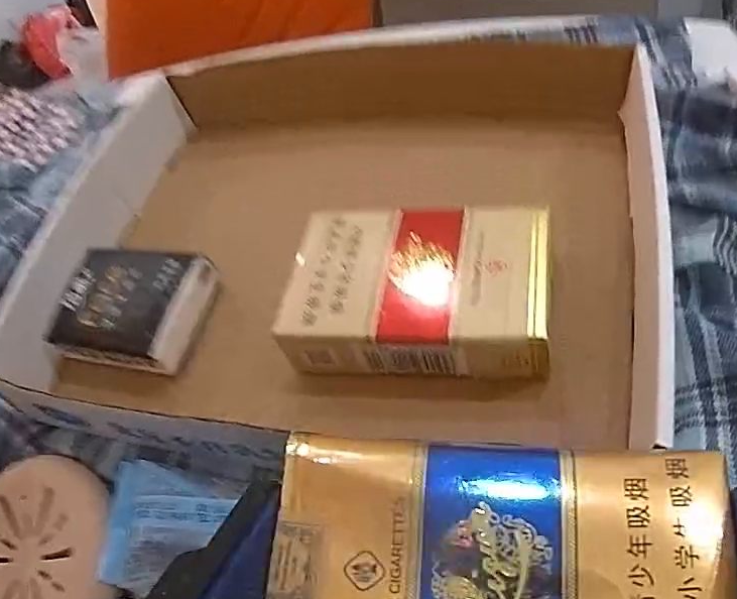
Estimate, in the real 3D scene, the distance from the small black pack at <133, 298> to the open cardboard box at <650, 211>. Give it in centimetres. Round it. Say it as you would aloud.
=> nineteen centimetres
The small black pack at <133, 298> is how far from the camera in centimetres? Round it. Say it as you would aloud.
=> twenty-three centimetres
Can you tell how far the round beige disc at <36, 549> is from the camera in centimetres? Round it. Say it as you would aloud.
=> eighteen centimetres
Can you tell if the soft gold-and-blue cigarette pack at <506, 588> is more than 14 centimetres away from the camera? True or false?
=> false
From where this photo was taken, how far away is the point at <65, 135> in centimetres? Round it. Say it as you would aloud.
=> thirty-eight centimetres
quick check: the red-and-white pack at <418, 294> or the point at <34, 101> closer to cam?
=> the red-and-white pack at <418, 294>
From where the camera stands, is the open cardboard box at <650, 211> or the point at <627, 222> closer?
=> the open cardboard box at <650, 211>
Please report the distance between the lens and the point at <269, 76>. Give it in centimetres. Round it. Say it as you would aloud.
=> twenty-nine centimetres
